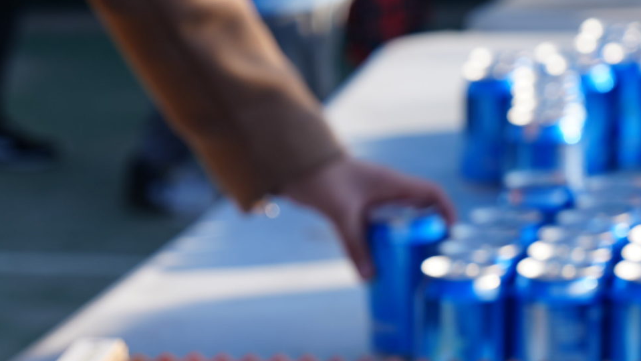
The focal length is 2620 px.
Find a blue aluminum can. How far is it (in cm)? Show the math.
Pixel: (399, 271)
Opposite edges: (387, 353), (408, 204)
Span in the image = sqrt((408 - 387)^2 + (353 - 204)^2) = 150 px
True span ≈ 11.5 cm
Distance = focal length * true span / span in the image = 2620 * 11.5 / 150 = 200.9 cm
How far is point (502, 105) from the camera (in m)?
2.554
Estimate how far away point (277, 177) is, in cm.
222.0
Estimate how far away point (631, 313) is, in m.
1.865
